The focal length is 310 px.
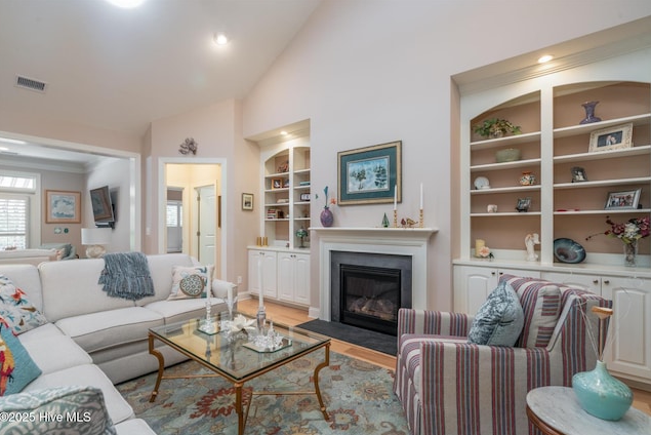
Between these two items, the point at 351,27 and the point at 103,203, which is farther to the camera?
the point at 103,203

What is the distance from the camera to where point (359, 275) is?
368cm

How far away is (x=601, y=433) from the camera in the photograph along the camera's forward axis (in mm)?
1073

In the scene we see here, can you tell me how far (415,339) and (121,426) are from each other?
155cm

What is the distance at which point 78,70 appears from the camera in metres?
3.72

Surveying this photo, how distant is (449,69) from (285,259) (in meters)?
3.10

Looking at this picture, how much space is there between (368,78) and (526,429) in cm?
343

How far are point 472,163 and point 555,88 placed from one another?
0.95m

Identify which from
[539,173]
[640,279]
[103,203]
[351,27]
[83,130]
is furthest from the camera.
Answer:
[103,203]

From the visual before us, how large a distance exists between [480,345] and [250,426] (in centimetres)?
137

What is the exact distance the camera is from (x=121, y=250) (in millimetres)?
6294

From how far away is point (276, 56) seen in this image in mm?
4538

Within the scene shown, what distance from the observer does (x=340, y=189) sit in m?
3.83

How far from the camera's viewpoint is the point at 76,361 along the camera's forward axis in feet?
5.47

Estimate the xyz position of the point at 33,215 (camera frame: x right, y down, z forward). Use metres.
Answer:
(-6.50, -0.04, 6.91)

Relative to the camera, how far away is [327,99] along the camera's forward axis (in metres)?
3.98

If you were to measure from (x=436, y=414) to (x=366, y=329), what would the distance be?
201 centimetres

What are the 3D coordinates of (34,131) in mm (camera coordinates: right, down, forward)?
(-3831, -1127, 4090)

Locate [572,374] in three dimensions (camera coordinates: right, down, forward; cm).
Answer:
(119, 76, 150)

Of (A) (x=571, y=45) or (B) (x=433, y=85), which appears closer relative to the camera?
(A) (x=571, y=45)

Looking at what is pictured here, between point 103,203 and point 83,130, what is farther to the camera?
point 103,203

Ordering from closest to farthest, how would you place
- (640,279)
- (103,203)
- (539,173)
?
(640,279) → (539,173) → (103,203)

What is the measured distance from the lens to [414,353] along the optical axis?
5.85 feet
